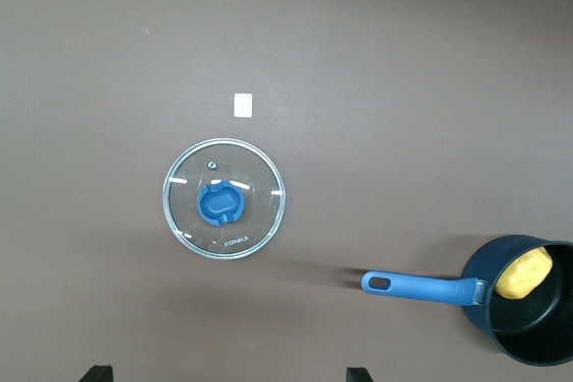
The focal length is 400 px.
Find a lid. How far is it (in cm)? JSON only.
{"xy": [226, 199], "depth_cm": 51.7}
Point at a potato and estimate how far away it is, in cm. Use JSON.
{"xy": [522, 272], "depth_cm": 52.7}
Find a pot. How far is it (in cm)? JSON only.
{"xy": [537, 303], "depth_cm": 57.8}
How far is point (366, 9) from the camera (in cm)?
52.1
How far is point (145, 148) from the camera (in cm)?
54.6
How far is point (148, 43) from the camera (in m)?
0.524
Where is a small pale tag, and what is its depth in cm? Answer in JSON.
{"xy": [244, 105], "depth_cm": 53.9}
